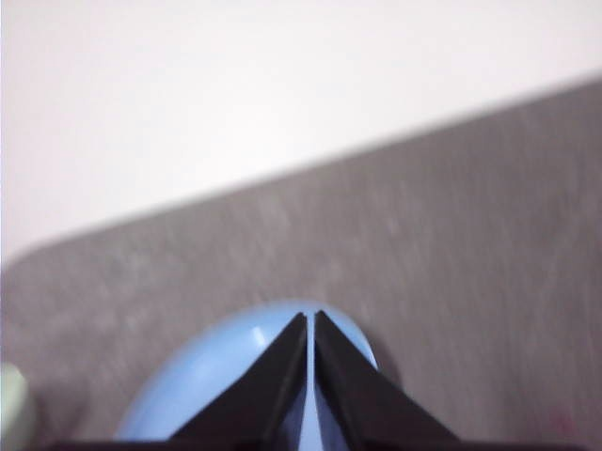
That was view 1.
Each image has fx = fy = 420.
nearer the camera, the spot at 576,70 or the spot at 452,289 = spot at 452,289
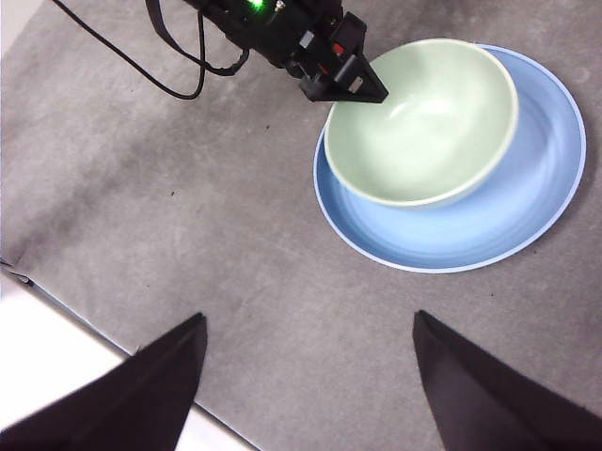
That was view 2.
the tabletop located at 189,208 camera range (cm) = 43.4
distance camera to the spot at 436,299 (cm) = 31.4
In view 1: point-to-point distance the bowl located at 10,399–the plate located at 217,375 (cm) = 17.6
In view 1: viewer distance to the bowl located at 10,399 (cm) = 36.0
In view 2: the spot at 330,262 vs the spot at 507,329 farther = spot at 330,262
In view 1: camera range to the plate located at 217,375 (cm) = 37.0
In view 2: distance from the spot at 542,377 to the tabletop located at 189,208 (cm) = 33.6
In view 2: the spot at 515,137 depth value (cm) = 33.4
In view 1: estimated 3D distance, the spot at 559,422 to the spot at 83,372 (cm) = 44.0
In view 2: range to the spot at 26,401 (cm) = 41.7
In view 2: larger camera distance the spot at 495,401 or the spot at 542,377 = spot at 542,377
